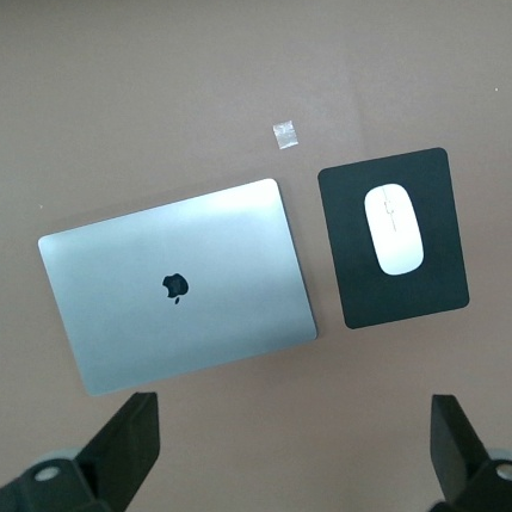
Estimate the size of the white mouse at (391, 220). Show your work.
Real size ≈ 11.5 cm
Edge pixels: (383, 185), (405, 273)
Size in the image = √((405 − 383)² + (273 − 185)²) = 91 px
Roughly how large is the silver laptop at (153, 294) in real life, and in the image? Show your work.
Real size ≈ 30.2 cm
Edge pixels: (62, 318), (297, 258)
Size in the image = √((297 − 62)² + (318 − 258)²) = 243 px
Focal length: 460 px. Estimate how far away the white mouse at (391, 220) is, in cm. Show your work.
Distance from the camera = focal length × real size ÷ size in the image = 460 × 11.5 ÷ 91 = 58.1 cm
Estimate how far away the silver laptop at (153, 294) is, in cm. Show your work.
Distance from the camera = focal length × real size ÷ size in the image = 460 × 30.2 ÷ 243 = 57.2 cm
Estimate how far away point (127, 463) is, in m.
0.128
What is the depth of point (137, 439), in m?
0.136
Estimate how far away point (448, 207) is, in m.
0.578
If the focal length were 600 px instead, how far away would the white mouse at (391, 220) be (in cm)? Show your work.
Distance from the camera = focal length × real size ÷ size in the image = 600 × 11.5 ÷ 91 = 75.8 cm
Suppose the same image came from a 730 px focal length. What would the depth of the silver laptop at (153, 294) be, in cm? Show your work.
Distance from the camera = focal length × real size ÷ size in the image = 730 × 30.2 ÷ 243 = 90.7 cm
